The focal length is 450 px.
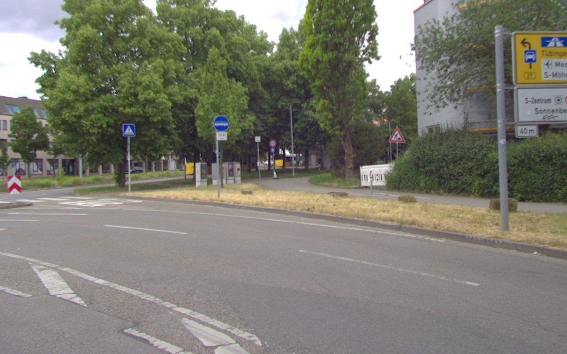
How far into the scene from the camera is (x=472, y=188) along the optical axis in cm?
1674

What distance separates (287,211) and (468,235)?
555cm

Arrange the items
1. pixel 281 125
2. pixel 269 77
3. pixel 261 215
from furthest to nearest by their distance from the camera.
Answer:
pixel 269 77 → pixel 281 125 → pixel 261 215

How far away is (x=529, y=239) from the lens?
7.58m

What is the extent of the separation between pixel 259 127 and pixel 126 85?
51.0 ft

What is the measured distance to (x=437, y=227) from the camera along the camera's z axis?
9075 mm

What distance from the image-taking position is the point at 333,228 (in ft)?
33.7

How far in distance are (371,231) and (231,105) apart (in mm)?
16179

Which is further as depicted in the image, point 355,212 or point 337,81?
point 337,81

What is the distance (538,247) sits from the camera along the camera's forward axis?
7.29m

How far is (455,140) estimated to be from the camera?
56.7ft

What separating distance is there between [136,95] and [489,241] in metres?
23.1

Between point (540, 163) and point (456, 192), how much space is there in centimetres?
346

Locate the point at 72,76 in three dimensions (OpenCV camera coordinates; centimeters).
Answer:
(-1217, -564, 2558)

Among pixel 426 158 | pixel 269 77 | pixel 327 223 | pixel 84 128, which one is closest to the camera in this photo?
pixel 327 223

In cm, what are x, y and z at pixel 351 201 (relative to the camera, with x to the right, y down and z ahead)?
(211, 75, 1402)

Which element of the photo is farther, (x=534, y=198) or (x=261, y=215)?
(x=534, y=198)

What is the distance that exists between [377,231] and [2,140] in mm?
86137

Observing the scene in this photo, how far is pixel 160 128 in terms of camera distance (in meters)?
27.9

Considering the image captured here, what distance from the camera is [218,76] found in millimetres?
23693

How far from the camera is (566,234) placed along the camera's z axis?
7.45 metres

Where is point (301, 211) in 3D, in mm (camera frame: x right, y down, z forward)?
(496, 928, 12372)

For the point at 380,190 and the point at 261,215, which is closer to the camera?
the point at 261,215
